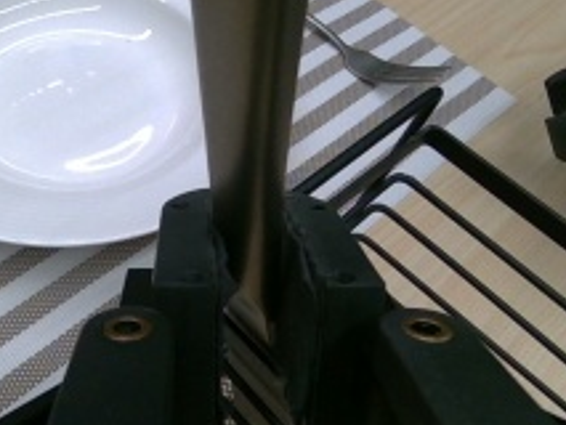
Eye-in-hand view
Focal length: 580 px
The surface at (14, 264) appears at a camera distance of 24 cm.
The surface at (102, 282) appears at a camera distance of 25 cm.
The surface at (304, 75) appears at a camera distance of 35 cm.
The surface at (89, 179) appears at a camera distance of 27 cm.
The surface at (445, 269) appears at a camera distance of 30 cm.
